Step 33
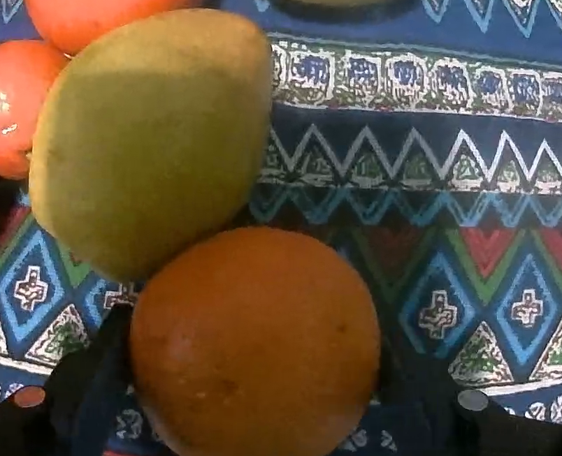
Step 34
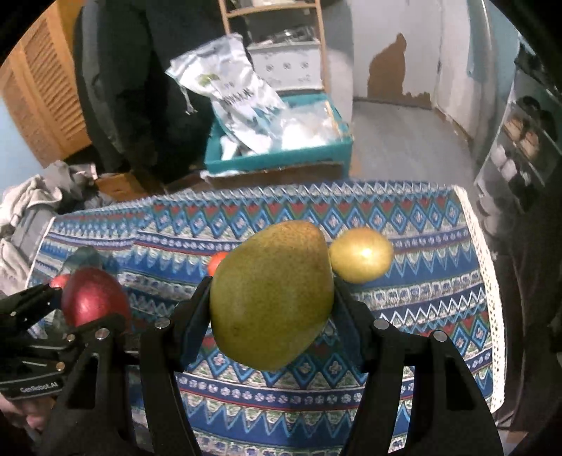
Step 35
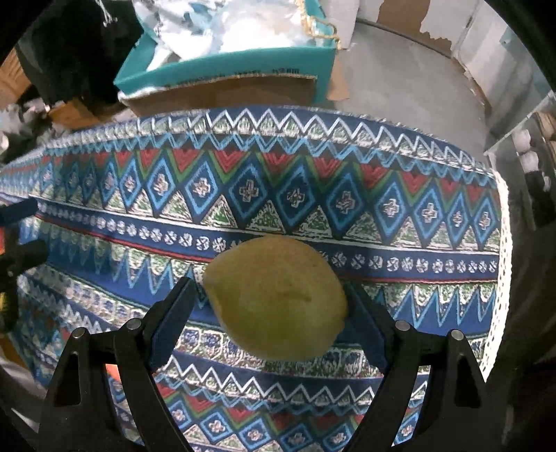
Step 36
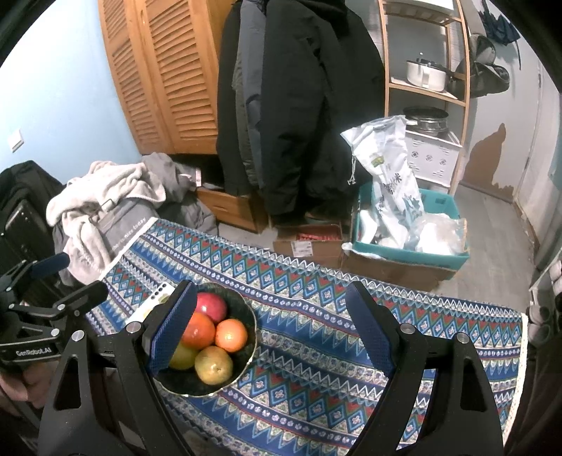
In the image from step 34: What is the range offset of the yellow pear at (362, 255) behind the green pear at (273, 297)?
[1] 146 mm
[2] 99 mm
1
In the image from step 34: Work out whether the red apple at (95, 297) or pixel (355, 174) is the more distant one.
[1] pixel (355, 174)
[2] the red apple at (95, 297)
1
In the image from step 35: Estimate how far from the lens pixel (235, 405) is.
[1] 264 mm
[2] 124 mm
2
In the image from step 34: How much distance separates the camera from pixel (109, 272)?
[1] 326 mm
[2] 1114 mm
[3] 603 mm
1
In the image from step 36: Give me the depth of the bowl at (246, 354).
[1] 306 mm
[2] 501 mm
1
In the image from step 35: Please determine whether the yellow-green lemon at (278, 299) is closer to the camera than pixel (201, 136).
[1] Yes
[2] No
1
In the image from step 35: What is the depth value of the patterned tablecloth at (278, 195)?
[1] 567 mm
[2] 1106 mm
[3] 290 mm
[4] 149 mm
4
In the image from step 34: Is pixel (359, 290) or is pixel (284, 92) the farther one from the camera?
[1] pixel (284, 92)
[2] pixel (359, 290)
1
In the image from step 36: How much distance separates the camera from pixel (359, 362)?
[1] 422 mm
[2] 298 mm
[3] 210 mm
2
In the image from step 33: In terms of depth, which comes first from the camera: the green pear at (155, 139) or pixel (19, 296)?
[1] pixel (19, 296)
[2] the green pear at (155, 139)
2
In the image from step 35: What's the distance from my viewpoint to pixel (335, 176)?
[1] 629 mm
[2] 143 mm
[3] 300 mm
2
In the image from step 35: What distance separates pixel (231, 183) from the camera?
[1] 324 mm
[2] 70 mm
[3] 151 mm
3
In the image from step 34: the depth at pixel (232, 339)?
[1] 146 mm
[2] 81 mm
2
